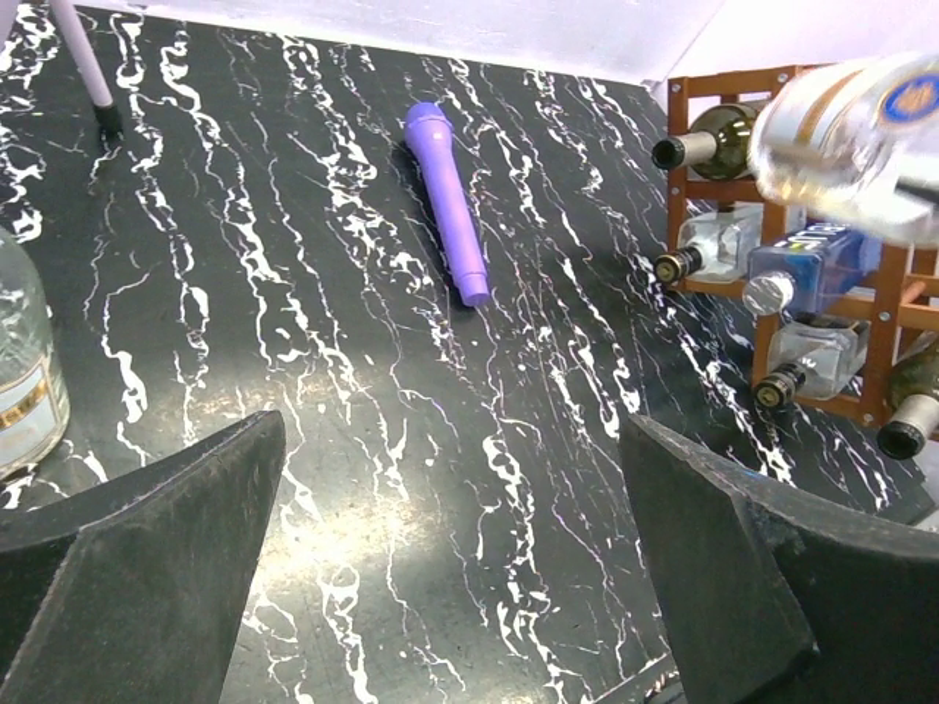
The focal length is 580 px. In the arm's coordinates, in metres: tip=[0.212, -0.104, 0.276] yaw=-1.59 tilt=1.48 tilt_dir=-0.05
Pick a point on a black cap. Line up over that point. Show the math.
Black cap: at (901, 440)
Where the gripper would land: (278, 608)
Gap right in the picture ≈ 0.417 m
Gap up in the picture ≈ 0.126 m
Picture right, in the arm's axes = (cos(yaw), sin(yaw)) = (cos(-1.59), sin(-1.59)) = (-0.019, -1.000)
Picture up, in the arm's axes = (-sin(yaw), cos(yaw)) = (1.000, -0.019)
Move = gap right * picture right + gap up * picture up = 0.417 * (-0.019, -1.000) + 0.126 * (1.000, -0.019) = (0.118, -0.419) m
Target = tip + move = (0.212, -0.104) + (0.118, -0.419) = (0.330, -0.523) m
Distance to move = sqrt(0.118^2 + (-0.419)^2) = 0.435 m
Already lined up (within 0.02 m)? 0.435 >= 0.02, so no
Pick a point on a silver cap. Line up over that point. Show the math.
Silver cap: at (771, 289)
Where the gripper would land: (278, 608)
Gap right in the picture ≈ 0.326 m
Gap up in the picture ≈ 0.244 m
Picture right, in the arm's axes = (cos(yaw), sin(yaw)) = (cos(-1.59), sin(-1.59)) = (-0.019, -1.000)
Picture up, in the arm's axes = (-sin(yaw), cos(yaw)) = (1.000, -0.019)
Move = gap right * picture right + gap up * picture up = 0.326 * (-0.019, -1.000) + 0.244 * (1.000, -0.019) = (0.238, -0.331) m
Target = tip + move = (0.212, -0.104) + (0.238, -0.331) = (0.450, -0.435) m
Distance to move = sqrt(0.238^2 + (-0.331)^2) = 0.408 m
Already lined up (within 0.02 m)? 0.408 >= 0.02, so no
